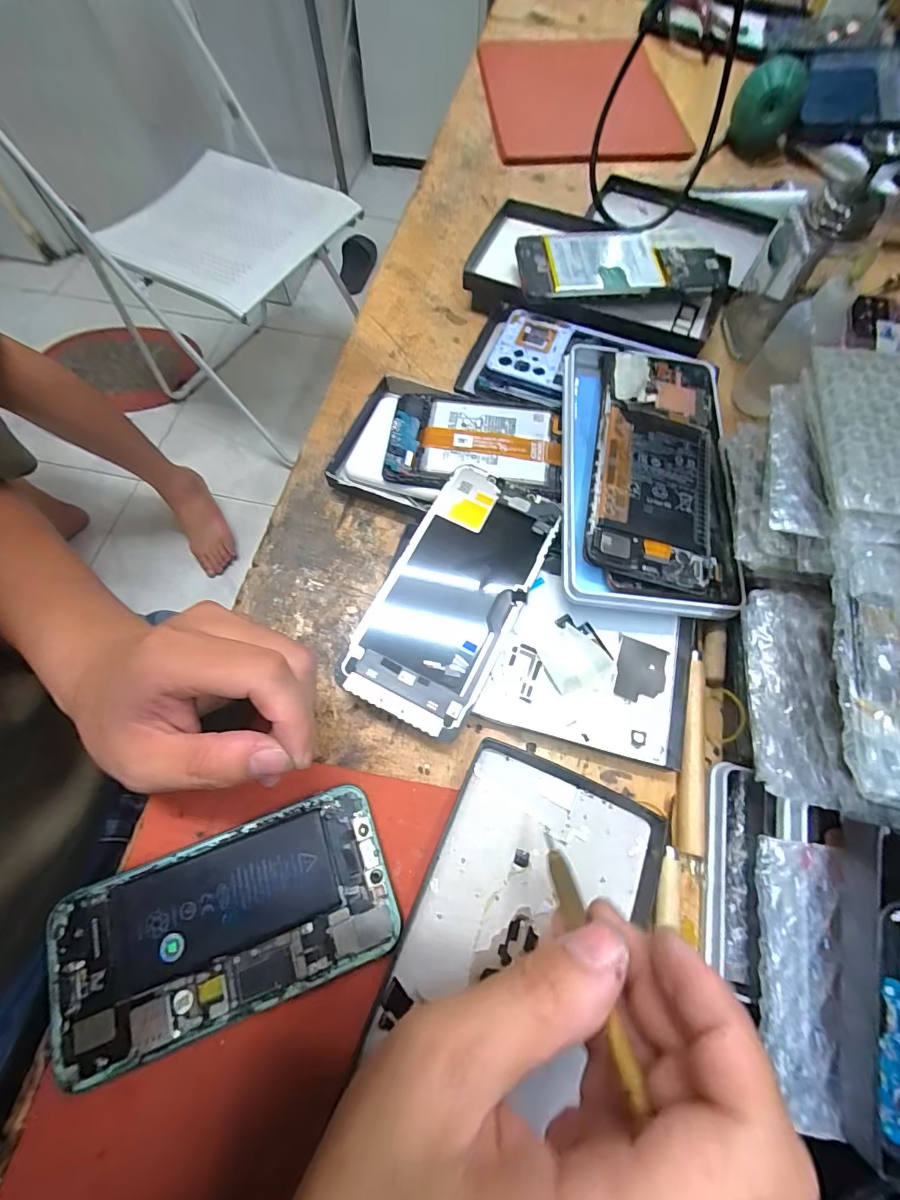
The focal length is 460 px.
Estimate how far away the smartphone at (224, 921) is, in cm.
21.3
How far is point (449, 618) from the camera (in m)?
0.26
